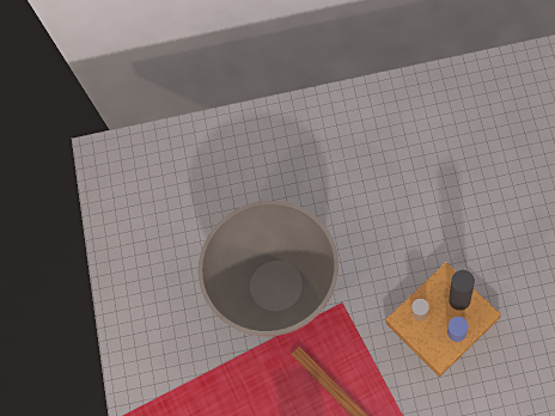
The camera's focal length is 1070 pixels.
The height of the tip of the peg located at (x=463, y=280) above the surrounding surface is 6.1 centimeters.
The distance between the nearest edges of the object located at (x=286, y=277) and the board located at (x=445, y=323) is 5.9 centimeters.
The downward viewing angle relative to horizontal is 69°.
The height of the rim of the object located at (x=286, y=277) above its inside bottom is 6.1 centimeters.
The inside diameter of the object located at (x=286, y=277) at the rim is 11.7 centimeters.
